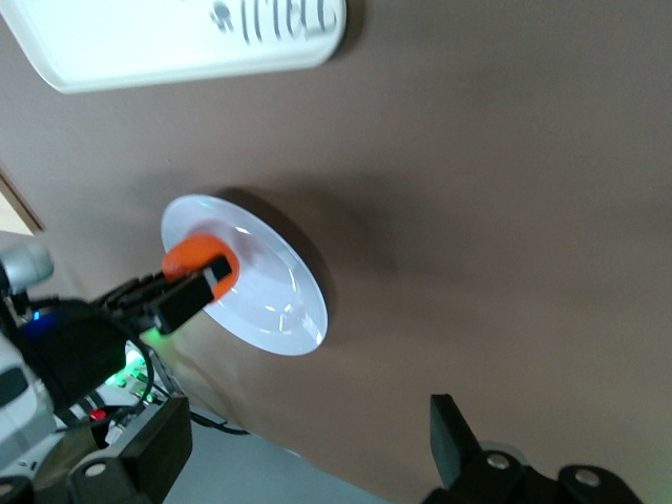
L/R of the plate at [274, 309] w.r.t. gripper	left
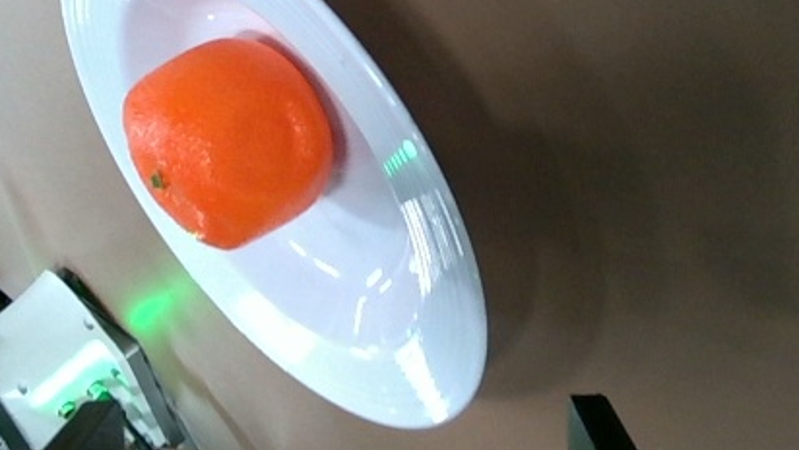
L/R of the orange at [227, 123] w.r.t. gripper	left
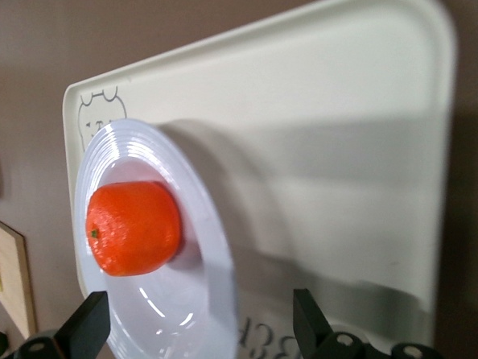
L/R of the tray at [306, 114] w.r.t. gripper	right
